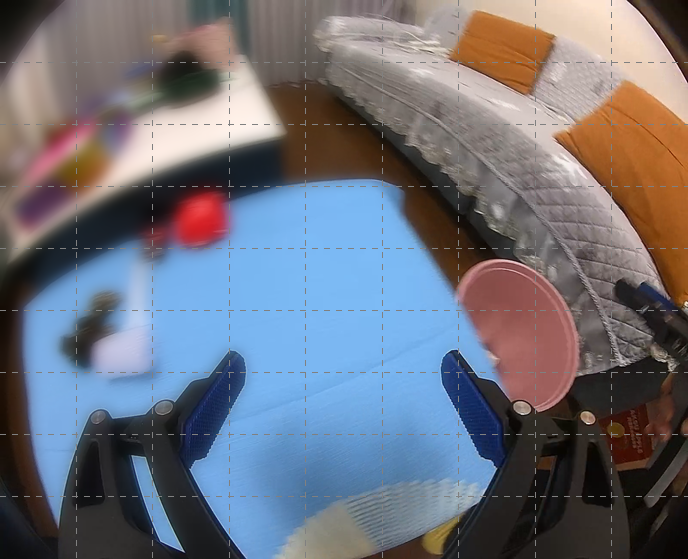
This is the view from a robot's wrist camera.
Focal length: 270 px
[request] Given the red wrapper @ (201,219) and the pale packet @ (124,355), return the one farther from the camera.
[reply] the red wrapper
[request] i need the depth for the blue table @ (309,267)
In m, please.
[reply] The depth is 0.311 metres.
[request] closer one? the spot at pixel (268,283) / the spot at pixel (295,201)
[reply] The spot at pixel (268,283) is closer to the camera.
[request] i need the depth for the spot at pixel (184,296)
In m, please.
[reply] About 0.279 metres.
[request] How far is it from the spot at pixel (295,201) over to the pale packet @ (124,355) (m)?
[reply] Roughly 0.303 metres in a straight line.
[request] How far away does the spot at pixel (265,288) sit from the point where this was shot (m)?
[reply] Its depth is about 0.293 metres.
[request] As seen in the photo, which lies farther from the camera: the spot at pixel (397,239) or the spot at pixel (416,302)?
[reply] Farther: the spot at pixel (397,239)
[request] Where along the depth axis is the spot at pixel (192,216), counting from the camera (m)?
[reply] The depth is 0.305 metres.
